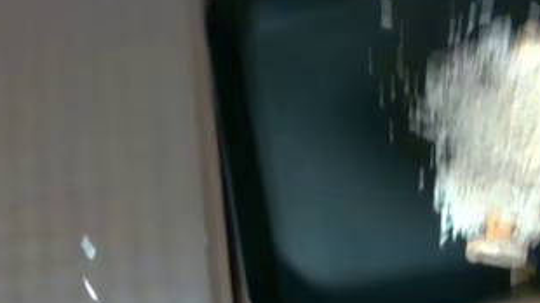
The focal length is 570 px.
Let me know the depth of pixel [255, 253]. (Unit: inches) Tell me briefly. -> The z-distance from the camera to pixel [255, 253] is 11.2 inches.
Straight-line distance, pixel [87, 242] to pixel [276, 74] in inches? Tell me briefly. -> A straight line from pixel [87, 242] to pixel [276, 74] would be 5.5 inches long.
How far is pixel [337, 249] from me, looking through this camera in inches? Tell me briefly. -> Pixel [337, 249] has a depth from the camera of 11.4 inches.
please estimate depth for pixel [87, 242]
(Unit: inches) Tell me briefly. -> In camera coordinates, pixel [87, 242] has a depth of 12.4 inches.
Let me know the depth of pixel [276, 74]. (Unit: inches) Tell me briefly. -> The estimated depth of pixel [276, 74] from the camera is 12.5 inches.
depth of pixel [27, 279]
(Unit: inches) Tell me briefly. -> Relative to the camera, pixel [27, 279] sits at a depth of 12.4 inches.
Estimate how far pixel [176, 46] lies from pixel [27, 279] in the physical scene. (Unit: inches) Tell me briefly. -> Measured point to point, pixel [27, 279] and pixel [176, 46] are 6.2 inches apart.
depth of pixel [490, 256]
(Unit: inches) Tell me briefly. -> The distance between the lens and pixel [490, 256] is 10.7 inches.
